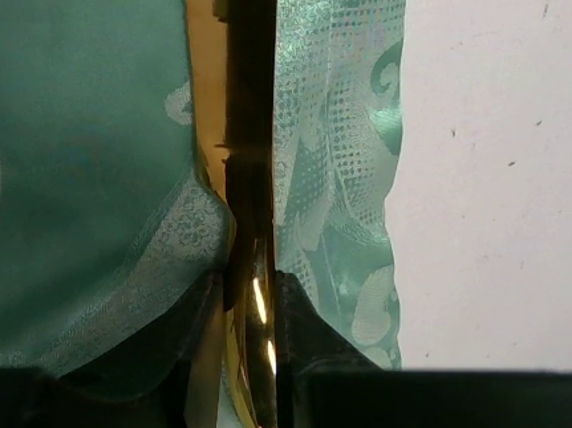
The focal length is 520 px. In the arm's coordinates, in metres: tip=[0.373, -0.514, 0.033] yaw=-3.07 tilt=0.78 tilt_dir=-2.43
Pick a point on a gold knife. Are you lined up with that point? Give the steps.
Gold knife: pixel (256, 341)
Where the gripper would land, going straight down: (249, 283)
Gap right in the image ~ -0.002 m
Gap up in the image ~ -0.017 m
Image right, in the arm's axes = (cos(yaw), sin(yaw)) = (cos(-3.07), sin(-3.07)) = (-0.997, -0.072)
Image up, in the arm's axes = (-sin(yaw), cos(yaw)) = (0.072, -0.997)
Move = gap right * image right + gap up * image up = -0.002 * (-0.997, -0.072) + (-0.017) * (0.072, -0.997) = (0.001, 0.017) m
Target = tip + move = (0.373, -0.514) + (0.001, 0.017) = (0.374, -0.497) m
Length of the move = sqrt(0.001**2 + 0.017**2) = 0.017 m
Lined up (within 0.02 m)? 0.017 < 0.02, so yes
